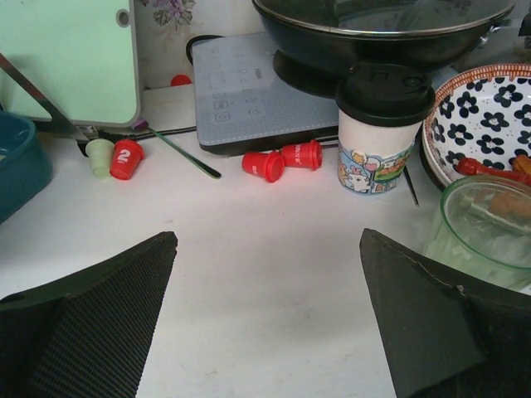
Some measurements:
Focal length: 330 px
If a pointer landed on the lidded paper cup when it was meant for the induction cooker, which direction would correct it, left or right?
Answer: Left
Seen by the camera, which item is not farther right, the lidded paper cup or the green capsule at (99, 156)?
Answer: The green capsule
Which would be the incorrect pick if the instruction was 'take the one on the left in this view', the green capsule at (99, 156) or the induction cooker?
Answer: The induction cooker
